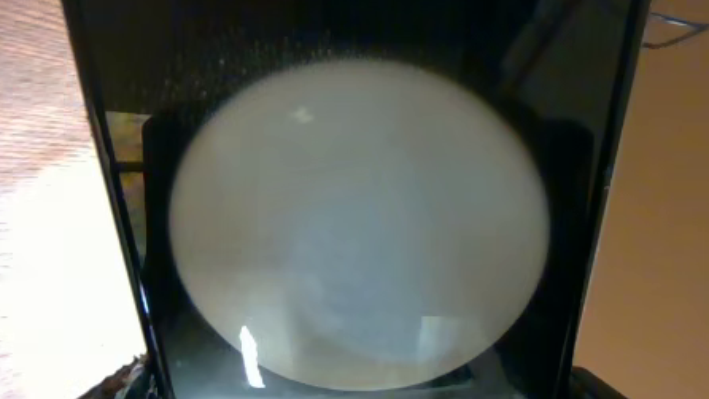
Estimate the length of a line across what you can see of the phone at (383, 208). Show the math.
Actual size ≈ 7.5 cm
Endpoints: (113, 208), (603, 208)
Size in the image = 603 - 113 = 490 px
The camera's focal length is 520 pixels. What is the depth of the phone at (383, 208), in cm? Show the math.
Depth = focal length · actual size / size in the image = 520 · 7.5 / 490 = 8.0 cm
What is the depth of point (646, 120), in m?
0.864
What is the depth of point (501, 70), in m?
0.072
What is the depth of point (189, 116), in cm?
7.3
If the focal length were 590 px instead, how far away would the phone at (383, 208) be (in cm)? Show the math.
Depth = focal length · actual size / size in the image = 590 · 7.5 / 490 = 9.0 cm
